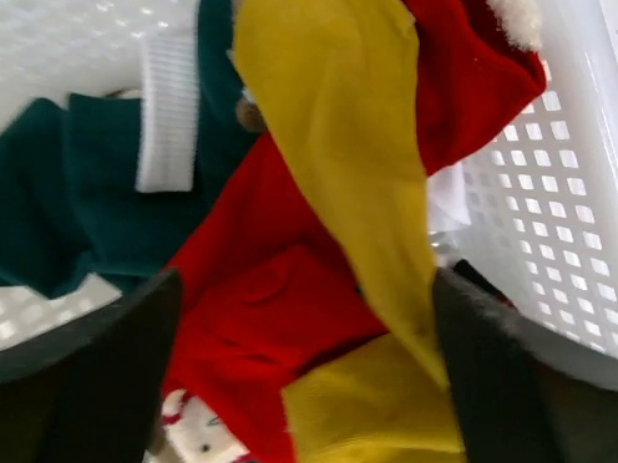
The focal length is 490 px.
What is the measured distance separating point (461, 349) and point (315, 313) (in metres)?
0.07

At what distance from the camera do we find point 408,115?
0.15 meters

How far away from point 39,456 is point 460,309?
9.4 cm

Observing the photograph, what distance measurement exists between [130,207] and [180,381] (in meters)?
0.08

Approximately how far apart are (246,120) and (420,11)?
0.09 m

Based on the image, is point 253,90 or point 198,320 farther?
point 198,320

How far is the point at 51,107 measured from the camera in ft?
0.72

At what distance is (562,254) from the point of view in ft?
0.63

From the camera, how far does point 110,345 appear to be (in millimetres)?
99

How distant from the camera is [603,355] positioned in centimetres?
8.6

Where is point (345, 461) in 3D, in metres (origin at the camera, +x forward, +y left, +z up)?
(0.165, -0.012, -0.077)

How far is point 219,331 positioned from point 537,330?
0.423 ft

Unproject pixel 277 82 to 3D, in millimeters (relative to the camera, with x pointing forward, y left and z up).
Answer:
(155, 10, 48)

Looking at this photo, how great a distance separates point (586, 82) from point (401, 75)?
2.25 inches

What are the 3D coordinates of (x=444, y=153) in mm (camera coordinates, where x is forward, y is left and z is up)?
(199, -56, 32)

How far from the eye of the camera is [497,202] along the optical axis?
0.22 meters

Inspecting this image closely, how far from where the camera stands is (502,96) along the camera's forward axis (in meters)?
0.16

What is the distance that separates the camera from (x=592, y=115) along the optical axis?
0.15 metres

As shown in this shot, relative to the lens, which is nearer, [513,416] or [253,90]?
[513,416]

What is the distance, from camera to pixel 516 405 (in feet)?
0.30

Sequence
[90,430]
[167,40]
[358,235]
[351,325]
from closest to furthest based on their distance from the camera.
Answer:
1. [90,430]
2. [358,235]
3. [351,325]
4. [167,40]

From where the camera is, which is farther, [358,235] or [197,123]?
[197,123]

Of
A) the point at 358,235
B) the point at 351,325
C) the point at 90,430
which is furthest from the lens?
the point at 351,325
